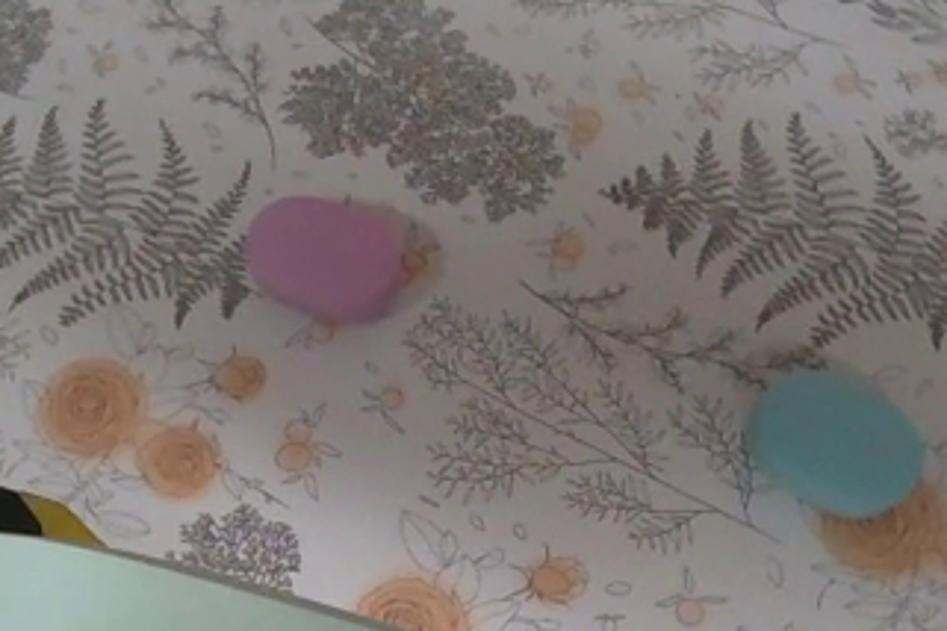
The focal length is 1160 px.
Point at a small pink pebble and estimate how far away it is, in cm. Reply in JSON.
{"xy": [328, 255], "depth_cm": 42.7}
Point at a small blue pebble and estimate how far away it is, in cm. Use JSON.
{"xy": [836, 443], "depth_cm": 39.5}
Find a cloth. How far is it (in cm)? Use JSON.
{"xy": [688, 13], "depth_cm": 49.1}
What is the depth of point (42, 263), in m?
0.459
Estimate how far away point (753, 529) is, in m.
0.411
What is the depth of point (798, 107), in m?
0.472
